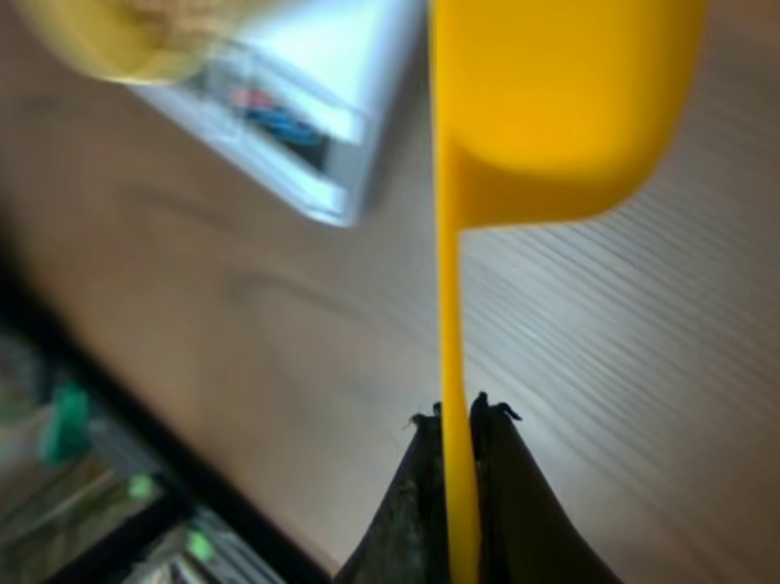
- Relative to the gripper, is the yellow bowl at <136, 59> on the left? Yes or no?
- Yes.
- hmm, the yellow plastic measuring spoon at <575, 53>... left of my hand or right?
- Right.
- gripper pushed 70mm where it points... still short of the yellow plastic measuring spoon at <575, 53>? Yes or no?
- No.
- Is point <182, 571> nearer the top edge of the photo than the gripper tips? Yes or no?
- No.
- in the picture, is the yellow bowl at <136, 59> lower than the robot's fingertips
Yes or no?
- No.
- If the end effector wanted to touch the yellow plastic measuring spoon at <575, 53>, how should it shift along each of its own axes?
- Right 21mm, up 58mm, forward 31mm.
